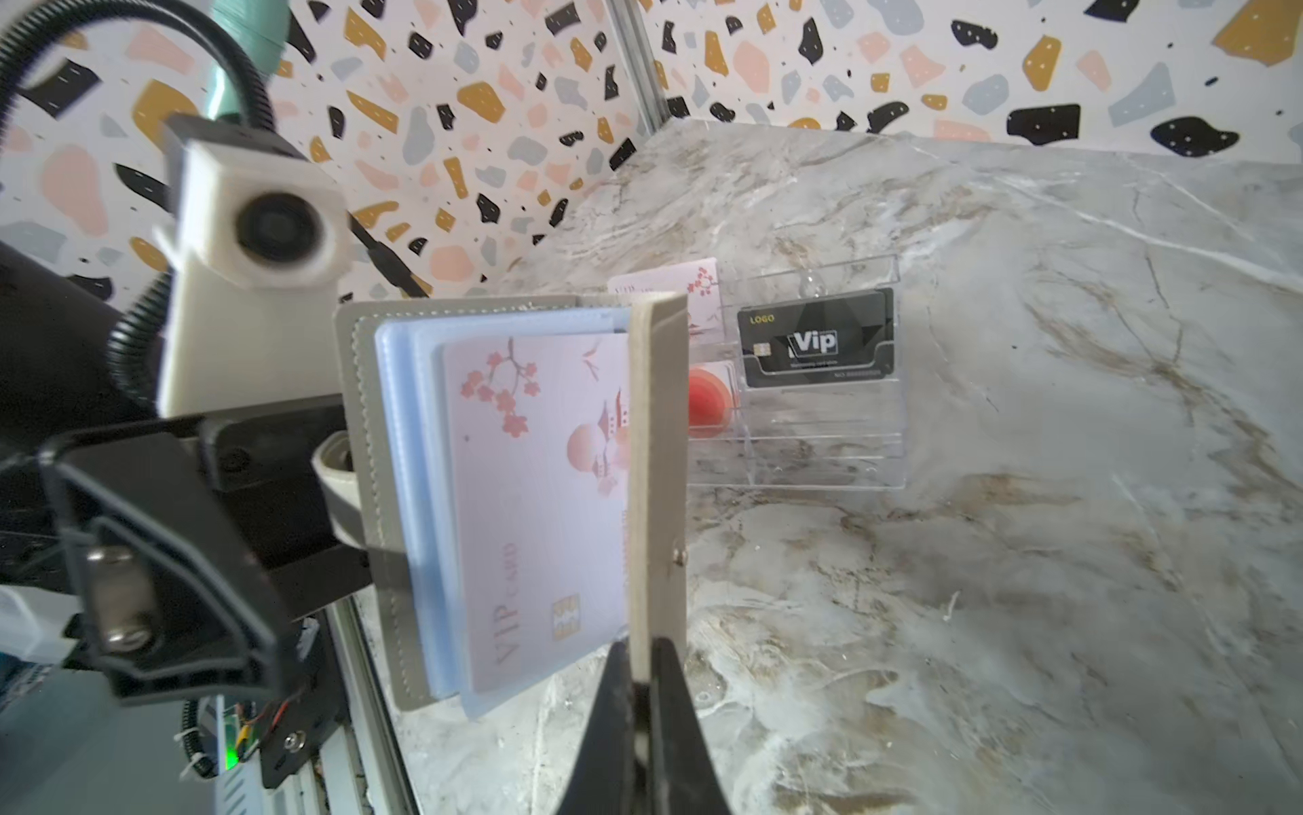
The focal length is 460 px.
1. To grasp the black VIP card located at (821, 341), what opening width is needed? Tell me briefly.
roughly 5.4 centimetres
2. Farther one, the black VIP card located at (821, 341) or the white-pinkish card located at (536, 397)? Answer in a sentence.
That's the black VIP card.
